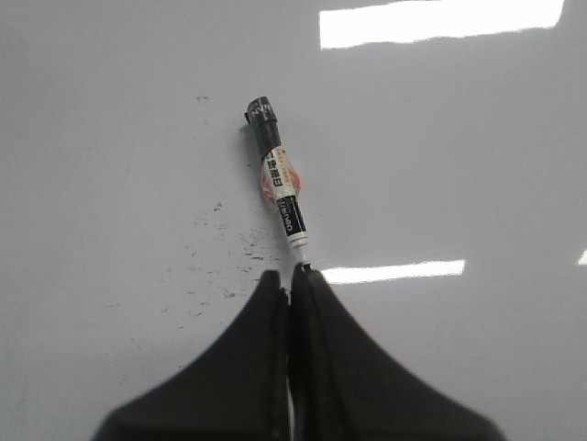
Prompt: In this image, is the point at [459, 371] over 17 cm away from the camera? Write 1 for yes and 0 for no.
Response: 1

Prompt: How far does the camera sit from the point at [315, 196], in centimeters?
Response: I'd say 35.3 cm.

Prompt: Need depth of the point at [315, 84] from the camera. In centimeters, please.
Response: About 37.4 cm.

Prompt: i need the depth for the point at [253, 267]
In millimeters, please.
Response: Roughly 339 mm.

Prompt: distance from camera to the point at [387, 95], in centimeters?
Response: Its depth is about 37.3 cm.

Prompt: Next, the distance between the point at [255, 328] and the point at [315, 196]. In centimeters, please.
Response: Looks like 26.5 cm.

